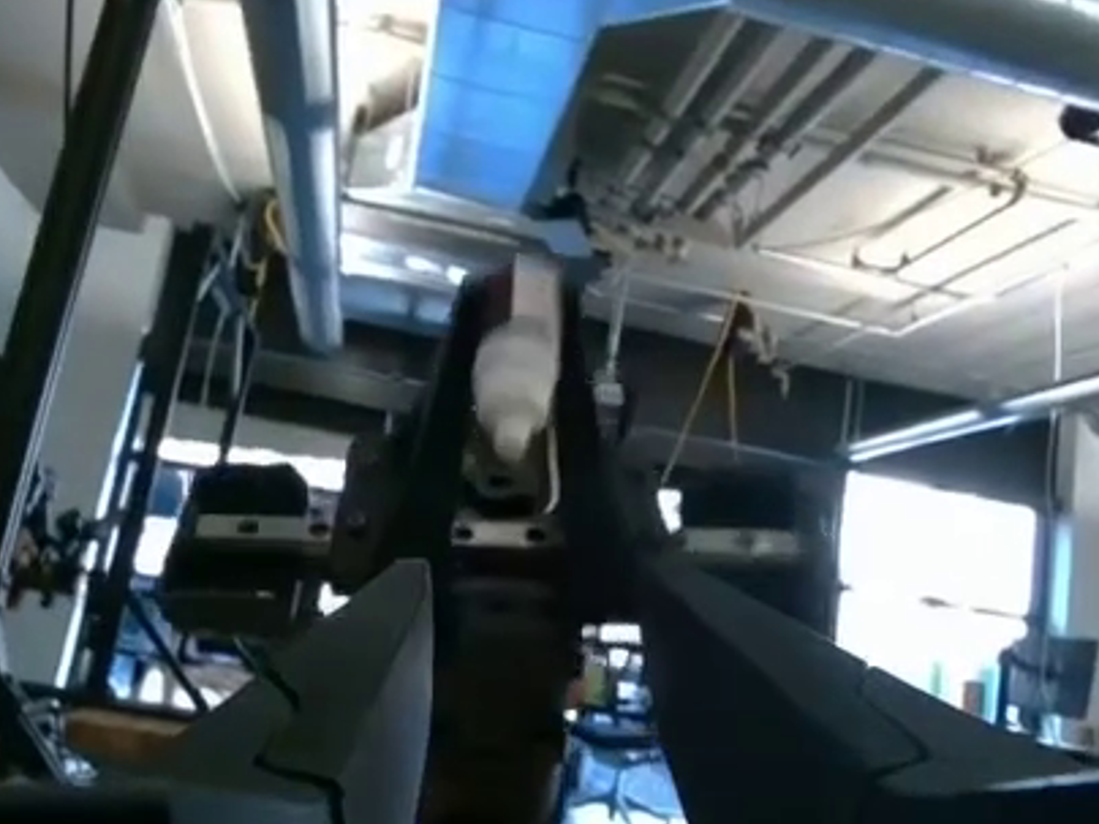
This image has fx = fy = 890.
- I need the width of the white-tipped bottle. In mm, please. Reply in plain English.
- The real width of the white-tipped bottle is roughly 17 millimeters.
